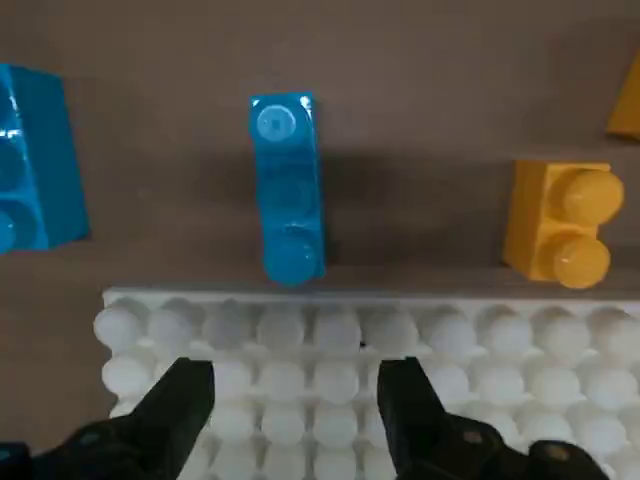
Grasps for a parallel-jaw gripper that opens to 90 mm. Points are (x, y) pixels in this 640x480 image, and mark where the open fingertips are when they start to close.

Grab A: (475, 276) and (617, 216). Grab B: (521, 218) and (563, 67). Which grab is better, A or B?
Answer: A

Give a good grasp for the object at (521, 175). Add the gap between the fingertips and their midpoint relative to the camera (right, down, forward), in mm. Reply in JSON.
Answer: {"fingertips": [[542, 296], [573, 137]], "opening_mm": 88, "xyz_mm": [127, -13, 209]}

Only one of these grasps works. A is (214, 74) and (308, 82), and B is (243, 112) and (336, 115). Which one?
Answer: B

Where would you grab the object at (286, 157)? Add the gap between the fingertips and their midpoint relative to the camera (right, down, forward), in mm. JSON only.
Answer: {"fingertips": [[245, 190], [339, 185]], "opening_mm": 51, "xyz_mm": [-16, -30, 207]}

